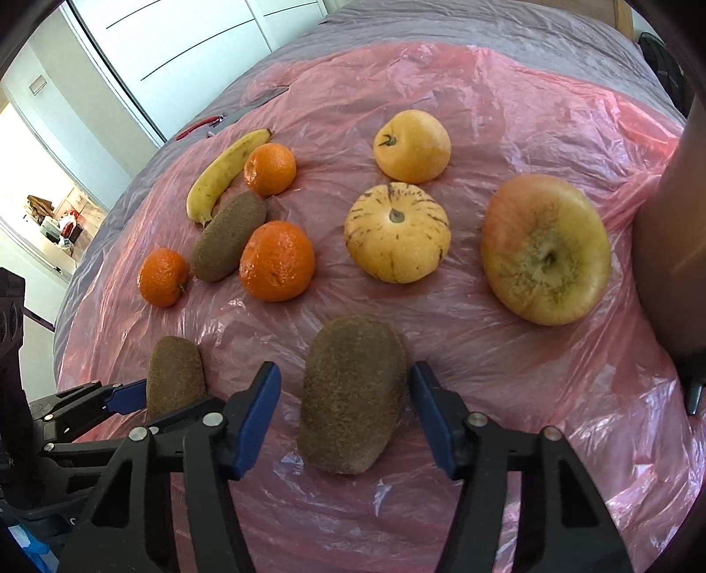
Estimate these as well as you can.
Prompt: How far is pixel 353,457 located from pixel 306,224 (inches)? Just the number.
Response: 5.4

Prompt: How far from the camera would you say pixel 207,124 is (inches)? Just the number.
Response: 15.6

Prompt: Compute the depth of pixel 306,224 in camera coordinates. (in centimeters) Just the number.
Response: 17.0

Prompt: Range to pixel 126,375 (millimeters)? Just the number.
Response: 159

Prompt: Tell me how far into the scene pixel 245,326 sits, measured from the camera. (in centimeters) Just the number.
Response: 14.8

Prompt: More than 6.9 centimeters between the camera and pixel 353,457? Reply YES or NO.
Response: YES

